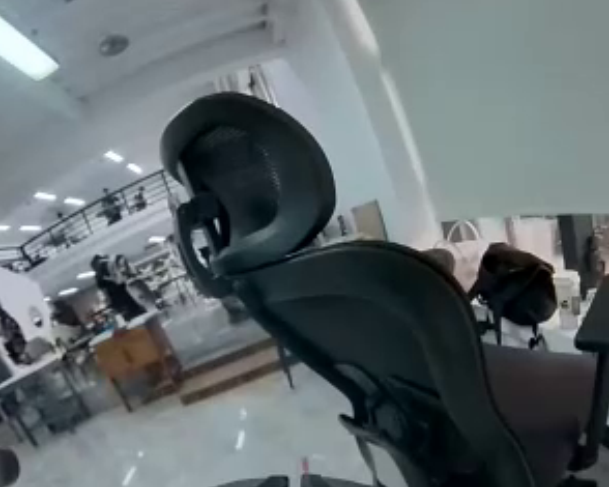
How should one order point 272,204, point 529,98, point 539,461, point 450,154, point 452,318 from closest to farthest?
point 452,318, point 272,204, point 539,461, point 529,98, point 450,154

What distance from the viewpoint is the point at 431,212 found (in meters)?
1.941

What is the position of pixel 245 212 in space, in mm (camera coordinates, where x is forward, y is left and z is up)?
(348, 64, 35)

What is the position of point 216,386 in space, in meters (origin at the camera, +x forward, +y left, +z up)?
(2.253, 0.712, -1.115)

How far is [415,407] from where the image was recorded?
17.68 inches

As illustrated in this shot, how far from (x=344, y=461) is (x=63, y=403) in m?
3.208

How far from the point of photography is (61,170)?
2809 millimetres

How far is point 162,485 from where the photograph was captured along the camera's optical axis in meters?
1.253

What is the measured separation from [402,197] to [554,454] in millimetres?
1672

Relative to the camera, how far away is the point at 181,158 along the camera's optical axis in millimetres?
354

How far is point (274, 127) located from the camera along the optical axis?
0.953ft

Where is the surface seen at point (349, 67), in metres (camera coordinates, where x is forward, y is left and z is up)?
(1.912, -0.269, 1.094)

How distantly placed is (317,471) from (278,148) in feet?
4.305

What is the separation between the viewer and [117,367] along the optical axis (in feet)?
7.836

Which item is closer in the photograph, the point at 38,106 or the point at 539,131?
the point at 539,131

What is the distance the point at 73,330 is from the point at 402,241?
3.654 meters

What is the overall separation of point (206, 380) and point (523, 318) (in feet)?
7.546

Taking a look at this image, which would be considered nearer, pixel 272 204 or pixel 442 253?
pixel 272 204

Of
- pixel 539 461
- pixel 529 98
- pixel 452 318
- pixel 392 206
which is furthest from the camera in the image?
pixel 392 206

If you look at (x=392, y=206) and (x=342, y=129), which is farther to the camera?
(x=342, y=129)

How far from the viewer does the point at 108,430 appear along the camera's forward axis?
2159 mm

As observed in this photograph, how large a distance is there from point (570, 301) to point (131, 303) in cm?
369.3

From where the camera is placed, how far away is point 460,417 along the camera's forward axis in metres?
0.295
